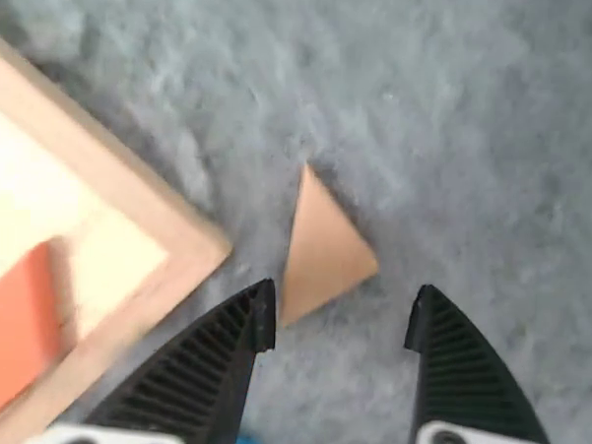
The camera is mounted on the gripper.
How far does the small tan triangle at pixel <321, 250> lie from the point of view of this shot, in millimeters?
About 119mm
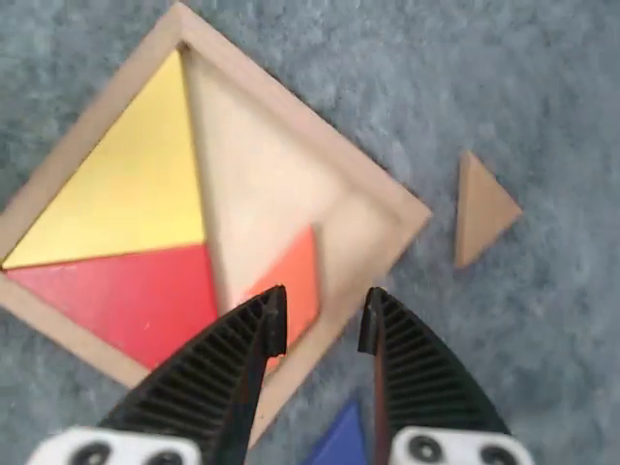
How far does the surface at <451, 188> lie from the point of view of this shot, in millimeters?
About 183mm
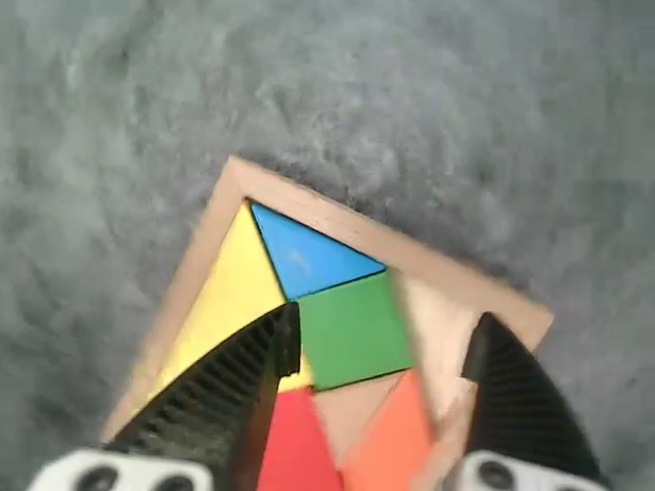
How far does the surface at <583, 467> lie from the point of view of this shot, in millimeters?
About 77mm
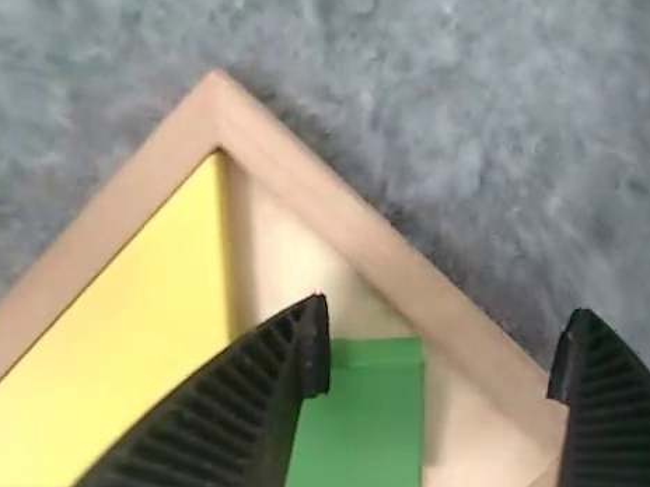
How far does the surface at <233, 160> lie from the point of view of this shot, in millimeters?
About 127mm
